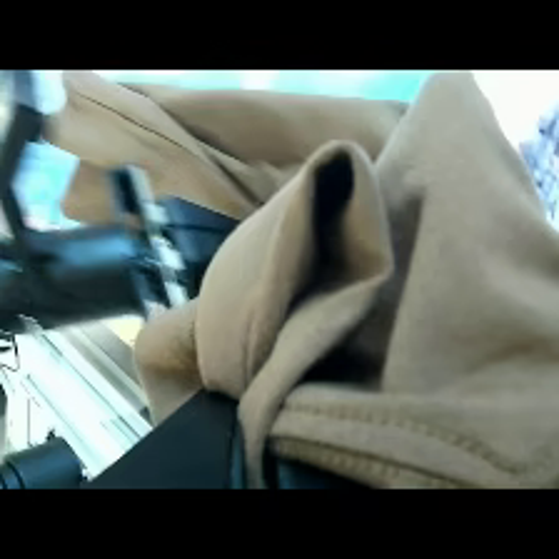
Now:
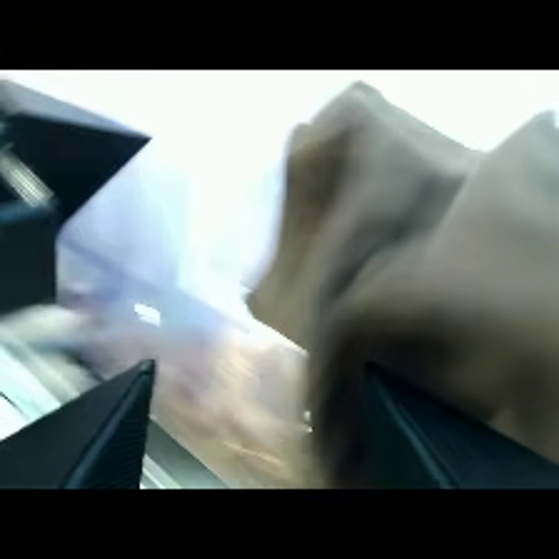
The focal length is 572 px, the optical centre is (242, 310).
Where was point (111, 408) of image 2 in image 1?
on the gripper
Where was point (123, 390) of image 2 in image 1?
on the gripper
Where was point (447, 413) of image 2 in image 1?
on the gripper
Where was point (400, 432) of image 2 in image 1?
on the gripper
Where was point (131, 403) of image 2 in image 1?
on the gripper
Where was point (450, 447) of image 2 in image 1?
on the gripper
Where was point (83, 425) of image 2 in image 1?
on the gripper
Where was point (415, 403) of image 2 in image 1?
on the gripper
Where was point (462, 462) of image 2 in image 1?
on the gripper
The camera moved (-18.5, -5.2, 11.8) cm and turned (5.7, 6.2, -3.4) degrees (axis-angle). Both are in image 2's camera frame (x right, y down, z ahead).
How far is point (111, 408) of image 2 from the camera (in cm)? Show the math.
Match in image 1: it moves with the camera, so can't triangulate
Estimated depth ≈ 13.0 cm
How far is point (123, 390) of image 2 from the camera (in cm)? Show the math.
Match in image 1: it moves with the camera, so can't triangulate
Estimated depth ≈ 14.1 cm
